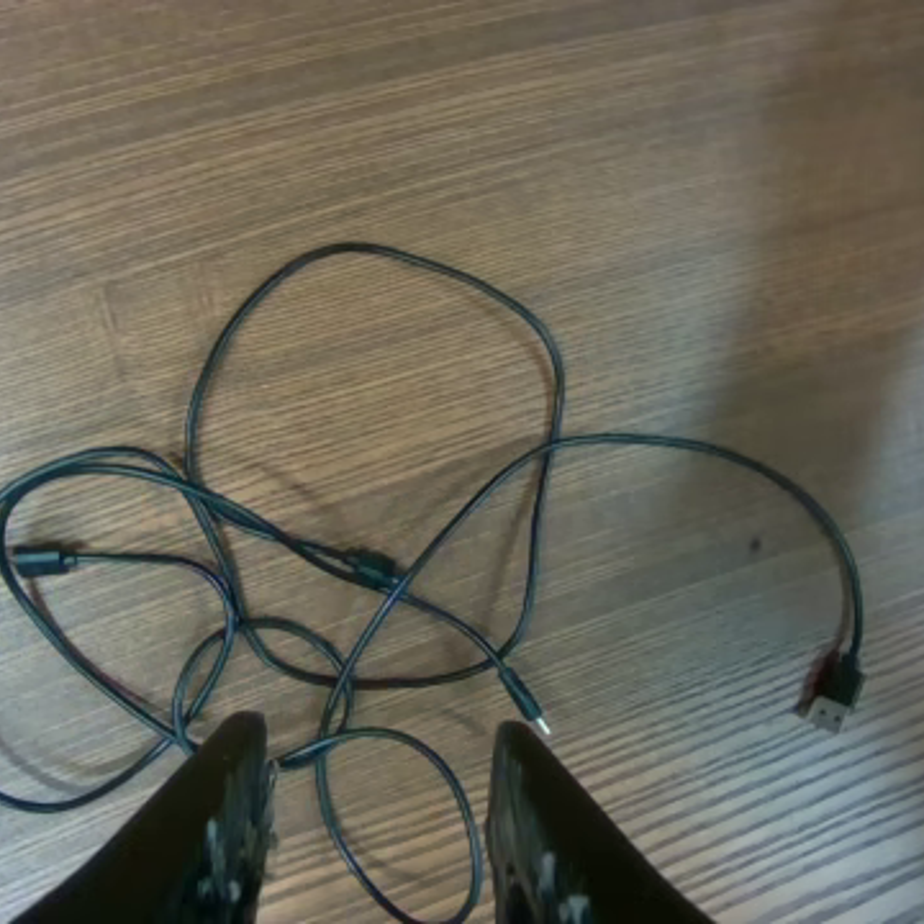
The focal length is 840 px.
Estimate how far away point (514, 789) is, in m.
0.078
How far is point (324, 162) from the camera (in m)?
0.323
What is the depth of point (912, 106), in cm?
37.6
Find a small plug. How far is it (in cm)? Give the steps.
Position in the image: (840, 681)
Edges: (819, 728), (854, 657)
Span in the image = sqrt((854 - 819)**2 + (728 - 657)**2) = 79 px
Actual span ~ 3.5 cm
Depth = focal length * actual span / span in the image = 840 * 3.5 / 79 = 37.2 cm
